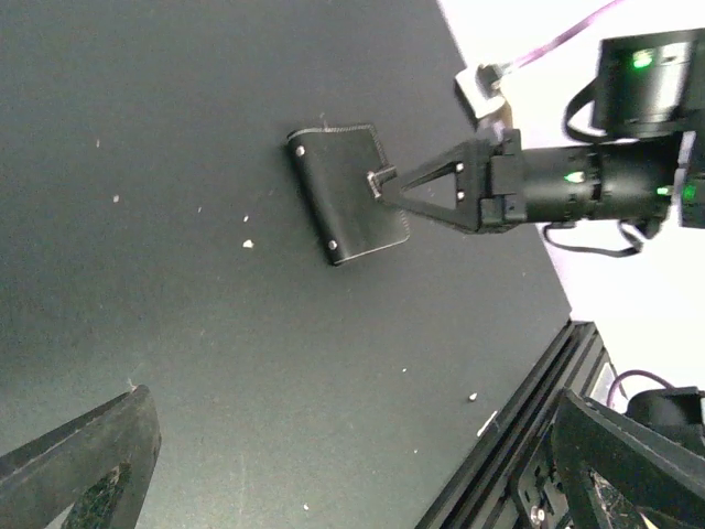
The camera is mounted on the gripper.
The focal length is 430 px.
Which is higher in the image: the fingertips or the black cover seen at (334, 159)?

The black cover seen at (334, 159)

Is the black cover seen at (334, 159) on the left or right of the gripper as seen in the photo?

Left

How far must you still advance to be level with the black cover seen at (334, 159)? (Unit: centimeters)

26.0 centimeters

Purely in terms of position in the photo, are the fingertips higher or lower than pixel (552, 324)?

Lower

